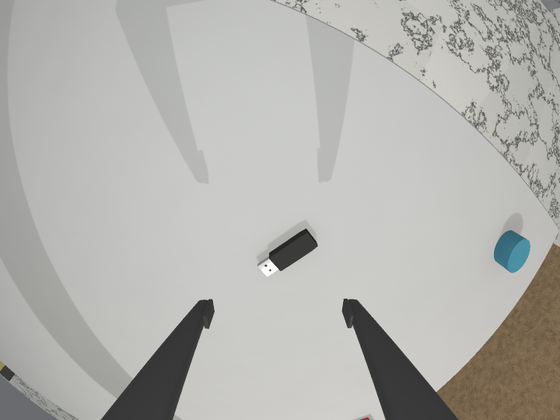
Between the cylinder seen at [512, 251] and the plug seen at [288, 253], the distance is 217 millimetres.
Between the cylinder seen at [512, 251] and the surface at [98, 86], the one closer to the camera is the surface at [98, 86].
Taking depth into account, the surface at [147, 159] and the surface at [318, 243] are 143 millimetres apart.
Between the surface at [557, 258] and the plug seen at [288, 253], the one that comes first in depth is the plug seen at [288, 253].
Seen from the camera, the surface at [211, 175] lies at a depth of 178 millimetres.
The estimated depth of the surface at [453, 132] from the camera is 169 millimetres.
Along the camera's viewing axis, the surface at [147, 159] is 173 millimetres out.
